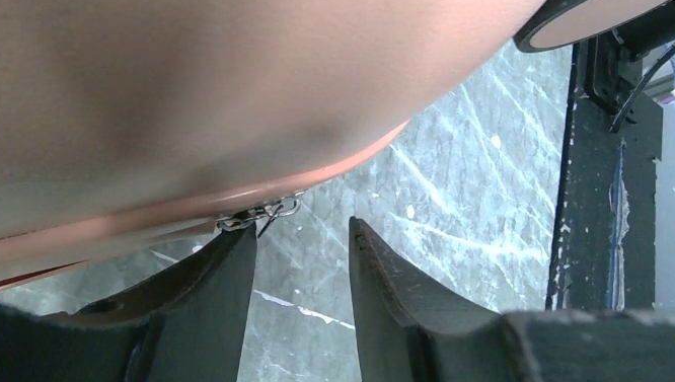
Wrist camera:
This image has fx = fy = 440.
Input: Where along the depth axis is the spot at column 105, row 357, counting from the camera? I need it in mm. No need to be exact. Return JSON.
Output: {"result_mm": 46}
Input: Where along the depth axis is the spot at column 583, row 195, counting from the camera? I need it in mm. No need to be exact. Return JSON.
Output: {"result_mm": 385}
Input: Where along the depth axis is the spot at column 533, row 218, counting from the camera? I need it in mm. No need to be exact. Return JSON.
Output: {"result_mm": 353}
